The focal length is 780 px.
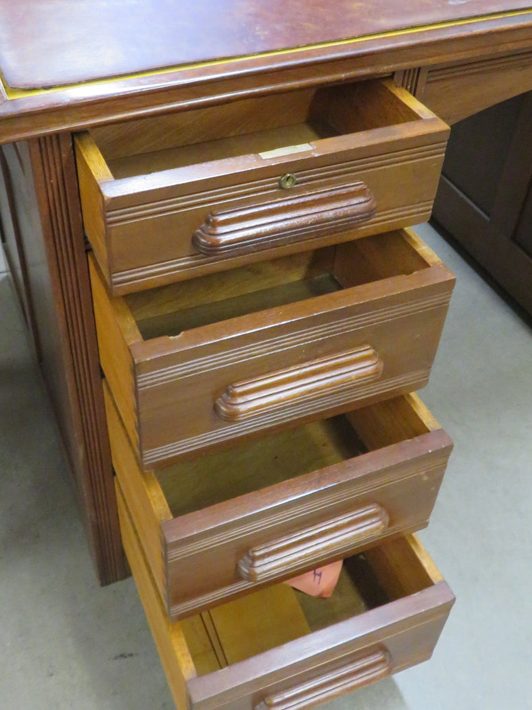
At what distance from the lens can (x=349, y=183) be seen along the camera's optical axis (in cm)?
72

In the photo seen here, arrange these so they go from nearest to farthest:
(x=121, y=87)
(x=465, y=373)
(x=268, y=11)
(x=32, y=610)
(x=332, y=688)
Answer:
(x=121, y=87), (x=268, y=11), (x=332, y=688), (x=32, y=610), (x=465, y=373)

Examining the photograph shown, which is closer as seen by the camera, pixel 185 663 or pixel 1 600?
pixel 185 663

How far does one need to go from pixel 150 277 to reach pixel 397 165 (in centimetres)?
25

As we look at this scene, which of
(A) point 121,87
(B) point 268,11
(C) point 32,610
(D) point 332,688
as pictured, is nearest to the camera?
(A) point 121,87

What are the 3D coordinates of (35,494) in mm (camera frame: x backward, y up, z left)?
(-1277, -226, 375)

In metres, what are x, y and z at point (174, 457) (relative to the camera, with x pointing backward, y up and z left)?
(-0.78, -0.10, 0.09)

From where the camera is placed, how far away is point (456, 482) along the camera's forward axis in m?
1.35

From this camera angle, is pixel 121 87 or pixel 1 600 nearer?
pixel 121 87

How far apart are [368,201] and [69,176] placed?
0.28 m

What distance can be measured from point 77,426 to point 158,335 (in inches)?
6.8

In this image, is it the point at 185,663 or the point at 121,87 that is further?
the point at 185,663

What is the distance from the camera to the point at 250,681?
31.9 inches

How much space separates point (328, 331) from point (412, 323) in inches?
3.8

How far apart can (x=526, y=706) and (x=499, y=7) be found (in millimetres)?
882

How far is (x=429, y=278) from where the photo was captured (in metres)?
0.77

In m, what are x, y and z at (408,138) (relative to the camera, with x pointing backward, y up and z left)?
(-0.71, 0.20, -0.13)

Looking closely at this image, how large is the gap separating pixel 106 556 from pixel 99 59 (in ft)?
2.39

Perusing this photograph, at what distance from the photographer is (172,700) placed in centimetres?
107

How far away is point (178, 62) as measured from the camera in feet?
2.20

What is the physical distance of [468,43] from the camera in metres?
0.77

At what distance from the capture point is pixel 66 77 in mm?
640

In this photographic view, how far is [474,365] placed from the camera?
154 centimetres
